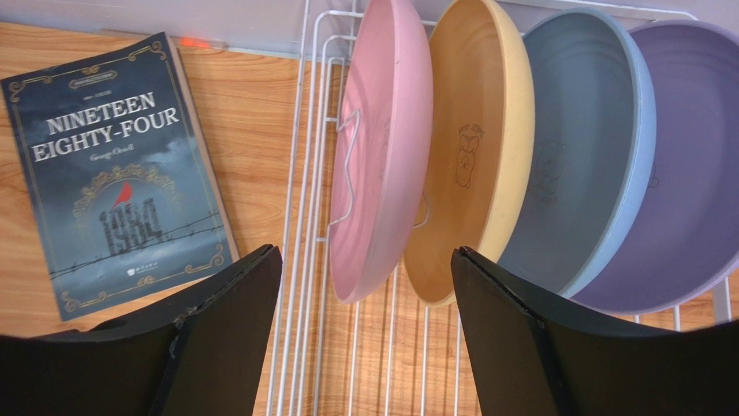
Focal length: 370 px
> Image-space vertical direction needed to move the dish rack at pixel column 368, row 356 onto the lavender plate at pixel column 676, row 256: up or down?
Up
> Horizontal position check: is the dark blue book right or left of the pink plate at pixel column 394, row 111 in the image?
Left
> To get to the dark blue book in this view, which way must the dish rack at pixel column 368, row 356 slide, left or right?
Left
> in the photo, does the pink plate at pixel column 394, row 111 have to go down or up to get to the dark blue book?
Down
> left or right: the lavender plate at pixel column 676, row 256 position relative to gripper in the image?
Right
